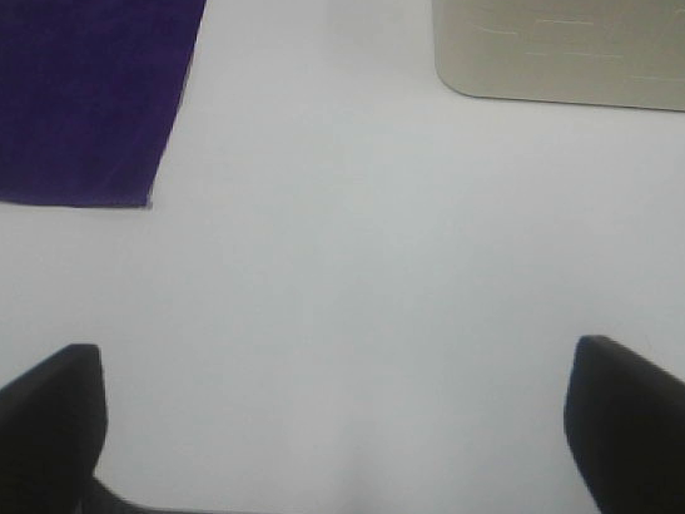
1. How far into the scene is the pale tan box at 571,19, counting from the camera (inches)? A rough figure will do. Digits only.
15
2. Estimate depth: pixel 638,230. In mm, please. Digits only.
407
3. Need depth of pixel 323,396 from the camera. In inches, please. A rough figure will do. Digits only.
14
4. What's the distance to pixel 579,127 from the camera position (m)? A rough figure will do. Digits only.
0.45
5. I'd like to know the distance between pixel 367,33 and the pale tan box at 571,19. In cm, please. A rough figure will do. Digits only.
17
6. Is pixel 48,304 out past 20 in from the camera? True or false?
false
